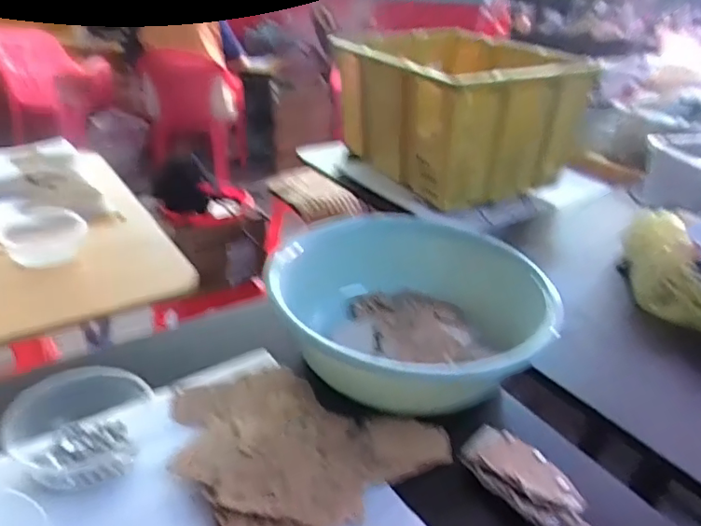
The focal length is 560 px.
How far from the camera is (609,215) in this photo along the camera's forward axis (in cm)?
116.7

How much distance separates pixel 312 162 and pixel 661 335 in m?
0.866

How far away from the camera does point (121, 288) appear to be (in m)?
0.831

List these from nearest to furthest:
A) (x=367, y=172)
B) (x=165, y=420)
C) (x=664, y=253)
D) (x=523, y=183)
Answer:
1. (x=165, y=420)
2. (x=664, y=253)
3. (x=523, y=183)
4. (x=367, y=172)

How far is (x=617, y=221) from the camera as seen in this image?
1113 mm

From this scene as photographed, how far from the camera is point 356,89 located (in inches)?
51.31

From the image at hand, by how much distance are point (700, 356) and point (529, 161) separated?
1.724 ft

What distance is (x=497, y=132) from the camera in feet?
3.510

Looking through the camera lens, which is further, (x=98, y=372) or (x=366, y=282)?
(x=366, y=282)

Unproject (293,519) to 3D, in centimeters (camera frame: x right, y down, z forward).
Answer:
(-4.3, 19.3, 42.5)

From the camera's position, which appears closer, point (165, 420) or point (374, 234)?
point (165, 420)

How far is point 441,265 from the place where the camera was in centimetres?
75.5

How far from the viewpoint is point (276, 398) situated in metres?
0.553

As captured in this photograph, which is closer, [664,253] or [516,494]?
[516,494]

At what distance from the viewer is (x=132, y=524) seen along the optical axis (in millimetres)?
429

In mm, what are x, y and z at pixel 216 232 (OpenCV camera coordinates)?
(-357, -81, 1505)

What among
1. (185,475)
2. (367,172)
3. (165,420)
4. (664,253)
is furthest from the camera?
(367,172)

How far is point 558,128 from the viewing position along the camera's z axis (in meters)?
1.149

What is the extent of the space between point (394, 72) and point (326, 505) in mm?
906

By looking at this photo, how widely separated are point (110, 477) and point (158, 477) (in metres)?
0.037

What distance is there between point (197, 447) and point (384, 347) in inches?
8.98

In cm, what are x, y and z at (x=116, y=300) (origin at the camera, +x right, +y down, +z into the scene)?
(-33.9, 5.5, 81.8)

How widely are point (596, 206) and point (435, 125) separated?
0.444 m
